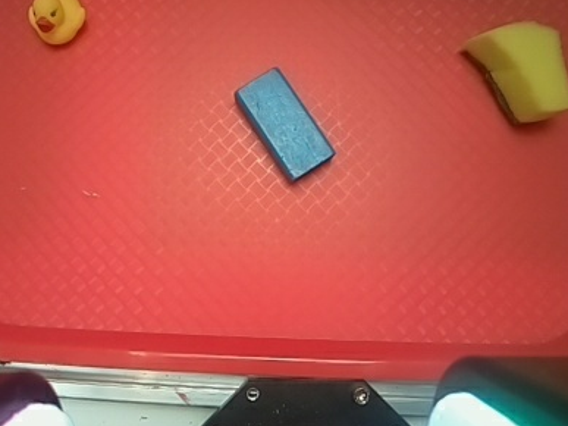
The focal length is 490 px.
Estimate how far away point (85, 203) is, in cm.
28.9
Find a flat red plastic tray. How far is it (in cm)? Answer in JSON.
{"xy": [272, 295], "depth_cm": 28.0}
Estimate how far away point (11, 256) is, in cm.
29.0
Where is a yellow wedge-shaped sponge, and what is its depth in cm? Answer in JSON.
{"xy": [524, 71], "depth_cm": 25.8}
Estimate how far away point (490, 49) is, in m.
0.267
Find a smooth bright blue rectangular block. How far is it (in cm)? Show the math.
Pixel: (285, 125)
Edge pixels: (254, 80), (314, 169)
Size in pixels = √((314 − 254)² + (169 − 80)²) = 107 px
True size ≈ 6.1 cm
Distance from the camera = focal length × true size ÷ size in pixels = 490 × 6.1 ÷ 107 = 27.9 cm
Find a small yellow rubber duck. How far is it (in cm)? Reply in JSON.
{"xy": [55, 15], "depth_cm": 28.1}
